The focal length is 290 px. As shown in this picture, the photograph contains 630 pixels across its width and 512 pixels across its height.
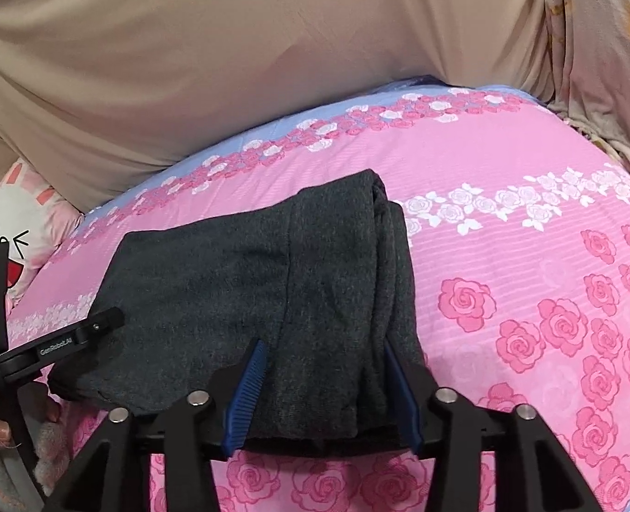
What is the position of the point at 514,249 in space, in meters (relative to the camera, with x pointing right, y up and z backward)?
(0.142, 0.006, -0.168)

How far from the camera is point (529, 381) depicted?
4.16 inches

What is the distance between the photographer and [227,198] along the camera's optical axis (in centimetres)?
34.4

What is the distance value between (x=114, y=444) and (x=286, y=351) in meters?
0.086

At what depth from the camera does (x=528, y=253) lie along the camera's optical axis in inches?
6.37

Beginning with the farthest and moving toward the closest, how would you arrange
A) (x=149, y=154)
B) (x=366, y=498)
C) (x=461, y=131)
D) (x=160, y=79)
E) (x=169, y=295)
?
1. (x=149, y=154)
2. (x=160, y=79)
3. (x=461, y=131)
4. (x=169, y=295)
5. (x=366, y=498)

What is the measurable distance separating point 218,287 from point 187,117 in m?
0.435

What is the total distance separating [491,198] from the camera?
0.209m

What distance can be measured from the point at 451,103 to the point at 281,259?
403mm

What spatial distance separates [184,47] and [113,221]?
38.3 centimetres

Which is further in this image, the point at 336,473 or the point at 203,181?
the point at 203,181

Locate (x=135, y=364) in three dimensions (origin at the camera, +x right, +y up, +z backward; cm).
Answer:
(-12.7, -7.4, -16.0)

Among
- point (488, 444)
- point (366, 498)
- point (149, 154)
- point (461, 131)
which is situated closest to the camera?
point (488, 444)

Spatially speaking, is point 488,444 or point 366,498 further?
point 366,498

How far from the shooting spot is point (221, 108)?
45.9 cm

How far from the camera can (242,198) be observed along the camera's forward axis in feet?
1.081

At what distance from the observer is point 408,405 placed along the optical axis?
7.4cm

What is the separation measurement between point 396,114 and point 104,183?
67.1cm

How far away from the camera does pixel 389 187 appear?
0.260 m

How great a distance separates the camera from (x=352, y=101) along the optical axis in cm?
47.0

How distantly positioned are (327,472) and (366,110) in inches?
18.64

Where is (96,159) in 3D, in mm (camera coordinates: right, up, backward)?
(-507, 233, -490)

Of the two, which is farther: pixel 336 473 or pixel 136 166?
pixel 136 166
